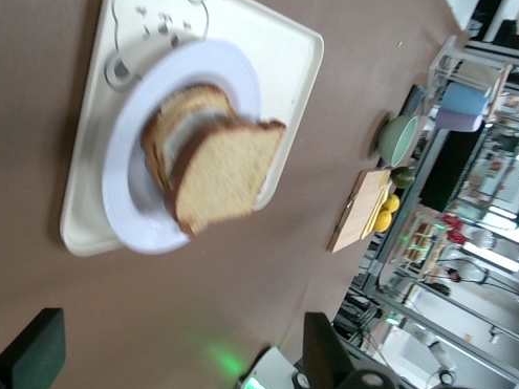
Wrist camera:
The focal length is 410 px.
Query: From where the fingers are now, what move reaches the pale round plate at (124, 195)? Give all three directions.
Result: left: 0.069 m; up: 0.029 m; forward: 0.211 m
Query: From where the fingers are now, what move reaches the cream bear-printed tray at (292, 40)? Give all three directions.
Result: right: 0.113 m; up: 0.208 m; forward: 0.374 m
